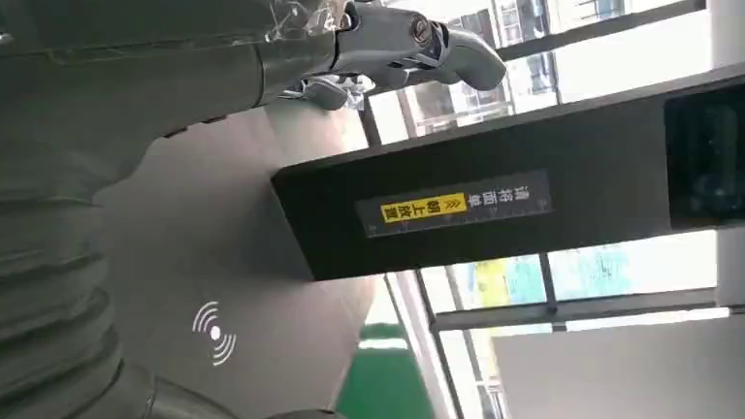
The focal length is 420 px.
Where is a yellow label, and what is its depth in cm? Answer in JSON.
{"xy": [444, 205], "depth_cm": 45.6}
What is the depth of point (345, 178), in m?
0.474
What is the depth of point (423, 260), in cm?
49.2
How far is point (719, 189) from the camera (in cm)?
38.4
